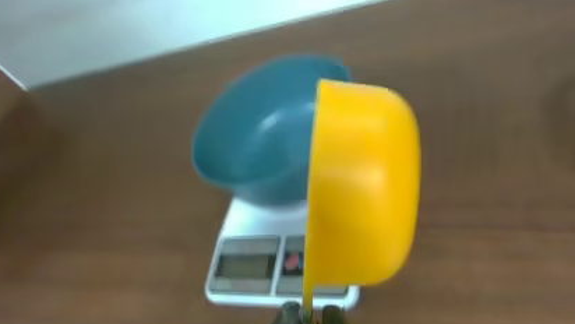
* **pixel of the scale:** 249,268
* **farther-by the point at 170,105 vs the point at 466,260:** 371 millimetres.
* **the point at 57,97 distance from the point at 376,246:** 998 millimetres.
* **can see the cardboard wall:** False.
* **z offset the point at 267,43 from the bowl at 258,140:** 228 millimetres.
